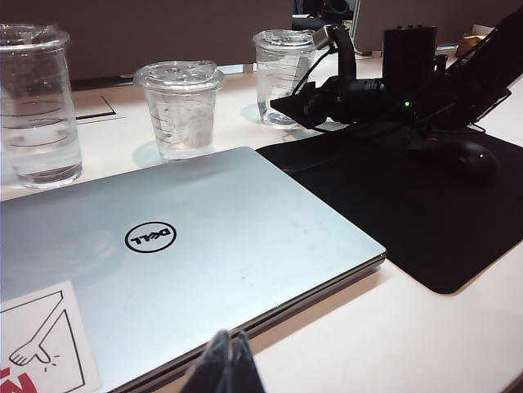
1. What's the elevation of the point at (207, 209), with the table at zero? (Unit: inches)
About 0.8 inches.
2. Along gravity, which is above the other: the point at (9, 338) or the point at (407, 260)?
The point at (9, 338).
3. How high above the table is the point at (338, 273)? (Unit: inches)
About 0.8 inches.
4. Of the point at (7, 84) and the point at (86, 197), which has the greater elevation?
The point at (7, 84).
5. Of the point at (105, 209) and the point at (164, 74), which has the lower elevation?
The point at (105, 209).
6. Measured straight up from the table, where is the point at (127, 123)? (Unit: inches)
About 0.0 inches.
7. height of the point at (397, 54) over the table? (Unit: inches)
About 4.9 inches.
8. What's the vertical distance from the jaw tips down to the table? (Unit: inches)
About 5.3 inches.
